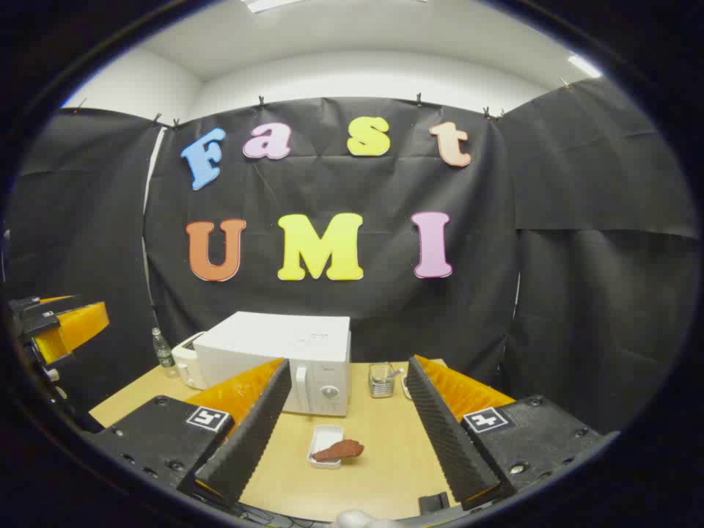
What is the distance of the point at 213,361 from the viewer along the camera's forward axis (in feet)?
1.64

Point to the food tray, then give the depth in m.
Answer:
(324, 441), 0.413 m

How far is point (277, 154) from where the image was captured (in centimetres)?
92.6

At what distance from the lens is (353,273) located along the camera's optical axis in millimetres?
976

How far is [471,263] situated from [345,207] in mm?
611

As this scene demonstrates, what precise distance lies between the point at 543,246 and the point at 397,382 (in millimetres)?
862

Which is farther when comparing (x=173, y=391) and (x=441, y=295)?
(x=441, y=295)

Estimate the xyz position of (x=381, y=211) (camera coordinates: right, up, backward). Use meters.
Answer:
(0.127, 0.252, -0.965)

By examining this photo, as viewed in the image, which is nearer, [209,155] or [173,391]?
[173,391]

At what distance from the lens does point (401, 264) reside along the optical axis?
95.6 centimetres

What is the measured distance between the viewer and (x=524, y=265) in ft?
2.82

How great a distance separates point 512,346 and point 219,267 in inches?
58.13

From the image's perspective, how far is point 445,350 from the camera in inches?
37.73

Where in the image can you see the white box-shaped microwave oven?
(281, 353)

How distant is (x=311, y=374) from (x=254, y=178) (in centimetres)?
93.4

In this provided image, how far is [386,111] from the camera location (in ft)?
2.98

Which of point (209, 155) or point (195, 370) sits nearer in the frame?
point (195, 370)

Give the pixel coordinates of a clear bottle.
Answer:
[163, 353]

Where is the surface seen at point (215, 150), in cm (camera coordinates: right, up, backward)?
(-65.5, 63.3, -86.4)

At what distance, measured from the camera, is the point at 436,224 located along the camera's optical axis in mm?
934
